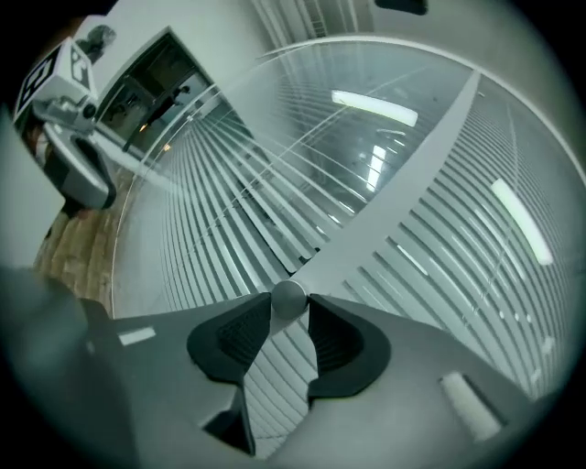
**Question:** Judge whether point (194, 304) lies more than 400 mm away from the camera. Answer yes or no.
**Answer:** no

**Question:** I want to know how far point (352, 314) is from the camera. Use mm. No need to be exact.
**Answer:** approx. 62 mm

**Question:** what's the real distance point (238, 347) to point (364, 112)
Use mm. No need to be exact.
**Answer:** approx. 364 mm

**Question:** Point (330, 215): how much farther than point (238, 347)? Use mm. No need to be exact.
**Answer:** approx. 107 mm

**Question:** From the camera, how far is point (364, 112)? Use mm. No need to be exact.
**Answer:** approx. 197 mm

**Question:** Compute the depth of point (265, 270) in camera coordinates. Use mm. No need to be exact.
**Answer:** approx. 173 mm

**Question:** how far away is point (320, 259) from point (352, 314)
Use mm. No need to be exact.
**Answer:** approx. 70 mm

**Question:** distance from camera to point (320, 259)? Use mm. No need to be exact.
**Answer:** approx. 130 mm

